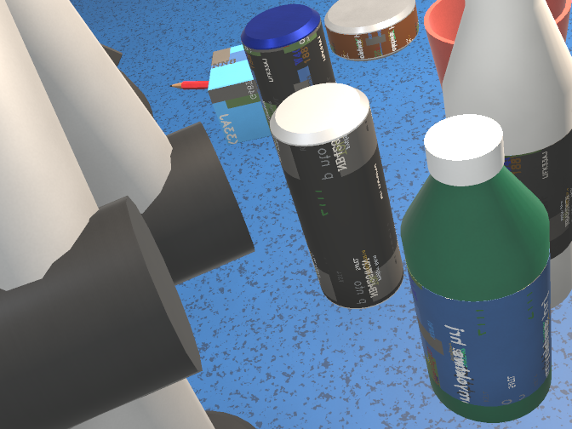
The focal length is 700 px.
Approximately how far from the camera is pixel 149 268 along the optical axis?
228 millimetres

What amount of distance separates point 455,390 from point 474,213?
0.110m

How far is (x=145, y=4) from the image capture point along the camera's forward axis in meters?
0.899

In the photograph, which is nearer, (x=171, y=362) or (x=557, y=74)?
(x=171, y=362)

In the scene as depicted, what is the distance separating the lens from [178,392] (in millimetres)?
276

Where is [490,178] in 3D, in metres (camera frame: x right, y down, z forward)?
(0.080, -0.014, 0.278)

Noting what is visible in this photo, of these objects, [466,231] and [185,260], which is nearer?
[466,231]

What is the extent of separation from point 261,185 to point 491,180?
0.944 feet

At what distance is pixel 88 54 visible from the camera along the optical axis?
0.279m

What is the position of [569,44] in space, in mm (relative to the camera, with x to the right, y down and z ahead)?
(234, -140, 590)

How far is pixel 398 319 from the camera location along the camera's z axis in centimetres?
42.1

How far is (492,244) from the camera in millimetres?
286

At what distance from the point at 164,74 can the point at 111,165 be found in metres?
0.465

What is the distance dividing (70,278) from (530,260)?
0.182 metres

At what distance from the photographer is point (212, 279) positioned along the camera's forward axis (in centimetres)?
48.7

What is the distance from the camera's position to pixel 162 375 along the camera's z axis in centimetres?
23.6

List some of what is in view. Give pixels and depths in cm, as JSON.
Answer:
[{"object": "bottle", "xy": [480, 275], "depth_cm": 28.9}, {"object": "can", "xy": [370, 28], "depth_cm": 62.8}]

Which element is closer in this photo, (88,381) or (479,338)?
(88,381)
